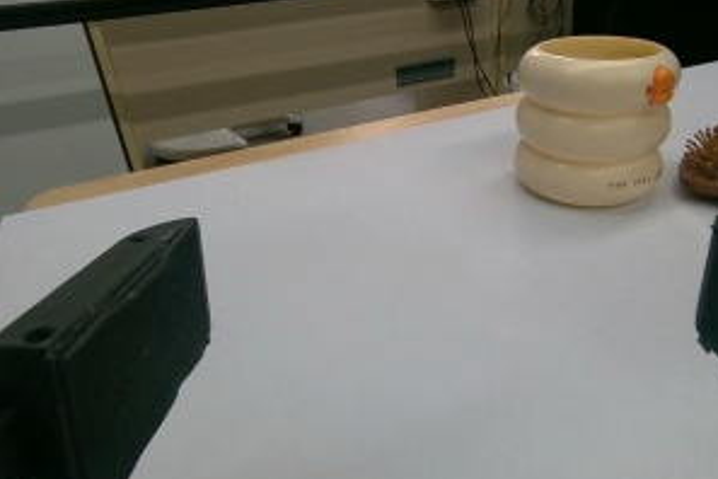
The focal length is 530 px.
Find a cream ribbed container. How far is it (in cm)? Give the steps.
Position in the image: (598, 81)
Endpoints: (516, 120), (670, 120)
Apparent size = 670 - 516 = 154 px
Real size: about 9.9 cm
Depth = focal length * real size / apparent size = 530 * 9.9 / 154 = 34.1 cm
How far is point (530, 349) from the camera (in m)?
0.244
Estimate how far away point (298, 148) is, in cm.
54.0
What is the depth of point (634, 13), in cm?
144.7
